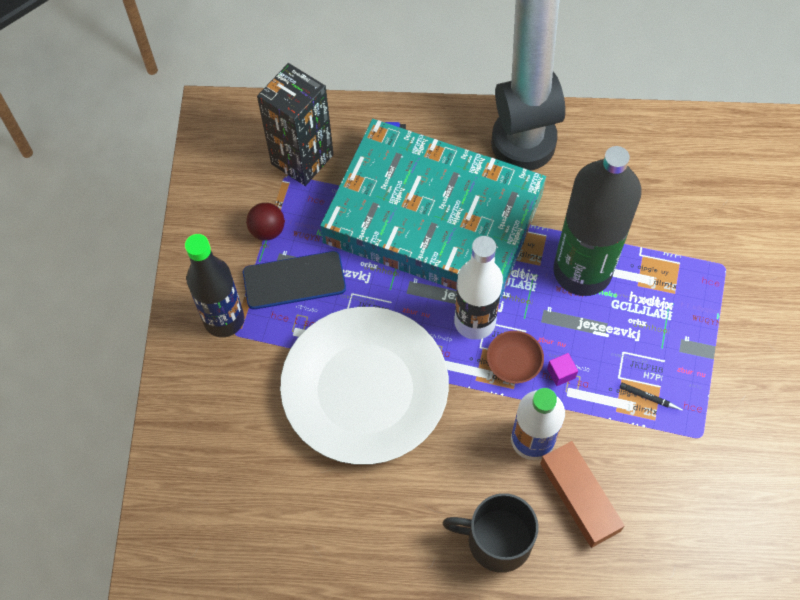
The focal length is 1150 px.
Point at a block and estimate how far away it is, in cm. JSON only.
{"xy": [582, 494], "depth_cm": 151.9}
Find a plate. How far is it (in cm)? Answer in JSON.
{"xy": [364, 385], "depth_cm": 161.8}
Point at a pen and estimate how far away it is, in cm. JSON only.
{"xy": [648, 396], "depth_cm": 160.2}
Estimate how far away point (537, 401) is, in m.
1.441
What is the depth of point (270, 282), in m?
1.683
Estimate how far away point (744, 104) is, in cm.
181.9
